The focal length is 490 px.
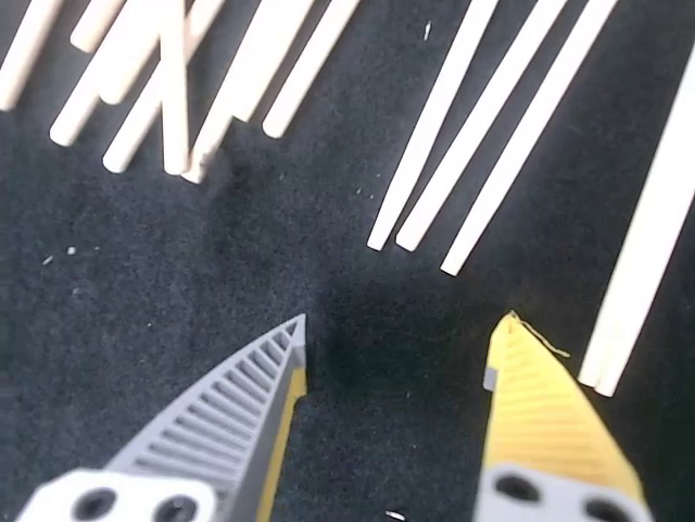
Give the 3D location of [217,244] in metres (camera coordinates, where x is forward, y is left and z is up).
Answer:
(0.136, 0.033, 0.003)

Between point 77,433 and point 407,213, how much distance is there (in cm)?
11.4

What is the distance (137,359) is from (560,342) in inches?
4.61

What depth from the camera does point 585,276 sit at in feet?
0.431

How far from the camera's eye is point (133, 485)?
7.3cm

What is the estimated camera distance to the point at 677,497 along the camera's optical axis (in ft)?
0.445

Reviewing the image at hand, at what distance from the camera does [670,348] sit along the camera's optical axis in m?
0.132

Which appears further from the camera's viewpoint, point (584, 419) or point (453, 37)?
point (453, 37)

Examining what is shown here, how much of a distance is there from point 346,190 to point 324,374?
0.051 meters

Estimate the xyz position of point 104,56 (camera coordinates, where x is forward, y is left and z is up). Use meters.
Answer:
(0.128, 0.060, 0.051)

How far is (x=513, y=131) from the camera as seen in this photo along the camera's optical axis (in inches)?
5.04

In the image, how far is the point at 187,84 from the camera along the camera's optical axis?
0.431 ft

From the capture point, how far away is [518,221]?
13.1 centimetres

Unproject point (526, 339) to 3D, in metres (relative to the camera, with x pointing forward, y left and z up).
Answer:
(0.113, -0.044, -0.020)

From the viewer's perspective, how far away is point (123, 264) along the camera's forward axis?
13.8 centimetres

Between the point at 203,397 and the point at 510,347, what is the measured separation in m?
0.067

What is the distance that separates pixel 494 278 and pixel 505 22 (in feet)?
0.215

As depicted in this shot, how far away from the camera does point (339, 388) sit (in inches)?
5.44

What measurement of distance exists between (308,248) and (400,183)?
0.030 meters

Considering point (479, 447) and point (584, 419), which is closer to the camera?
point (584, 419)

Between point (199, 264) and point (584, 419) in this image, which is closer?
point (584, 419)
